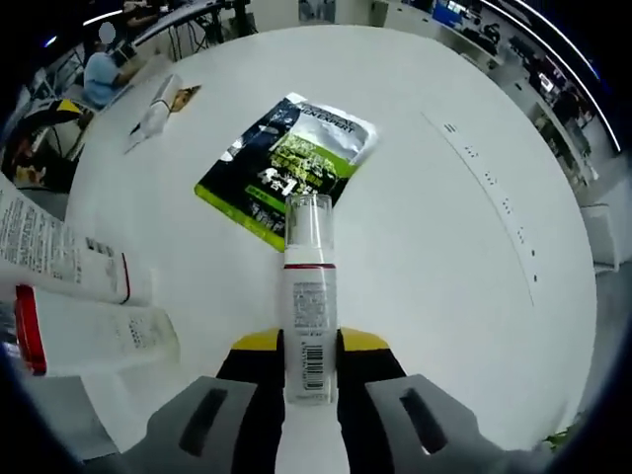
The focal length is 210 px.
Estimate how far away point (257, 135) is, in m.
0.184
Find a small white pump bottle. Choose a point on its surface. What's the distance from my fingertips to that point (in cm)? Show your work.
Where the fingertips would meet: pixel (330, 323), depth ≈ 12.8 cm
Small white pump bottle: pixel (308, 297), depth ≈ 10.2 cm
Forward = object depth - fingertip depth = 10.2 - 12.8 = -2.6 cm
Right of the fingertips ≈ -1.3 cm
Down from the fingertips ≈ -2.5 cm
Total distance = sqrt(forward^2 + right^2 + down^2) = sqrt((-2.6)^2 + (-1.3)^2 + (-2.5)^2) = 3.8 cm
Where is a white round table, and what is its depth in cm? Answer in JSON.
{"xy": [464, 246], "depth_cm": 15.5}
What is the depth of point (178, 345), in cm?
12.4
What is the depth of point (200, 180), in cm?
16.9
